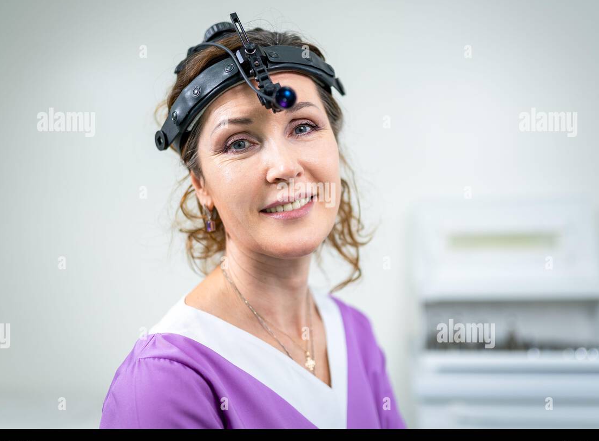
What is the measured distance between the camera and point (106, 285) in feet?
3.90

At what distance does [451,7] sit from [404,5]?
0.38 feet

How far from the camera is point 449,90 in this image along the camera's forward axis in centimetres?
161

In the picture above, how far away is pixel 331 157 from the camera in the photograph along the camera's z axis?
29.9 inches

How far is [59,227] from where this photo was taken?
44.9 inches

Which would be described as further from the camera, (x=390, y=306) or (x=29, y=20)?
(x=390, y=306)

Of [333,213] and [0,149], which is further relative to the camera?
[0,149]

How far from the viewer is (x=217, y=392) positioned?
0.70 m

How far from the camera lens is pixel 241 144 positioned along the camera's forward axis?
2.37 ft

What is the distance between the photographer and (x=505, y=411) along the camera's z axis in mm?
1541

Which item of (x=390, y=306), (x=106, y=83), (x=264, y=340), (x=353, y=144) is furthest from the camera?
(x=390, y=306)

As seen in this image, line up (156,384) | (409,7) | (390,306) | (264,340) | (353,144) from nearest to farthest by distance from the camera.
(156,384) < (264,340) < (409,7) < (353,144) < (390,306)

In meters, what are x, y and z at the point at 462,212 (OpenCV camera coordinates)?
(0.56, -0.03, 1.83)

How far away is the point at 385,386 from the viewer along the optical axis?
98 centimetres

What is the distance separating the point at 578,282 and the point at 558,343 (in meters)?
0.22

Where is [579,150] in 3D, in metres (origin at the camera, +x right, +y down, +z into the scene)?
(0.92, -0.23, 1.75)

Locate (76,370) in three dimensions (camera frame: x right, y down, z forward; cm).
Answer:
(-47, 32, 114)

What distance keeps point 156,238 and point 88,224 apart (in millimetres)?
146

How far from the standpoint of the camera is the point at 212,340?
728 millimetres

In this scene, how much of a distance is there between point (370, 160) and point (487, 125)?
1.37 feet

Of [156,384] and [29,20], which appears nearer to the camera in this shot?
[156,384]

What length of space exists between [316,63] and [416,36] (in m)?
0.67

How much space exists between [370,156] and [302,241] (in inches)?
37.5
